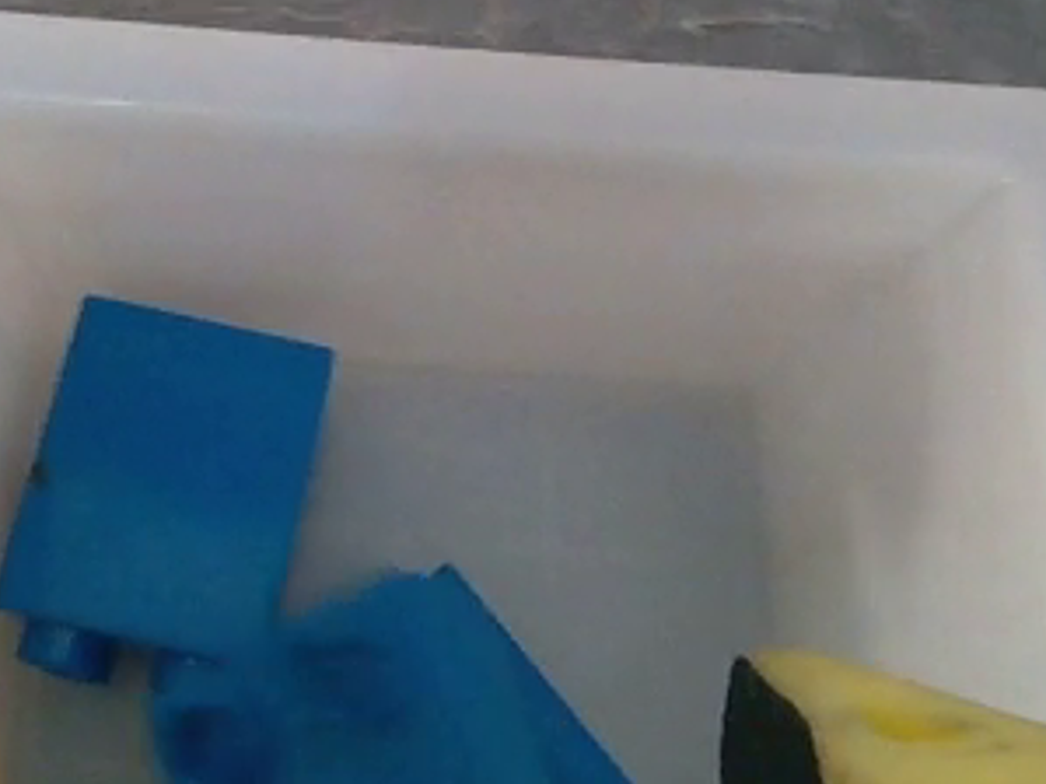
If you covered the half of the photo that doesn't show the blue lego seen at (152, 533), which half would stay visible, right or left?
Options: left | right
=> left
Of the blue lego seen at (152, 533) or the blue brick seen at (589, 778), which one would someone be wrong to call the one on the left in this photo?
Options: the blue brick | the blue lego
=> the blue brick
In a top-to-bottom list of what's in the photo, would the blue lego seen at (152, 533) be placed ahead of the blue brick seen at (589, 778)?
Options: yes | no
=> yes
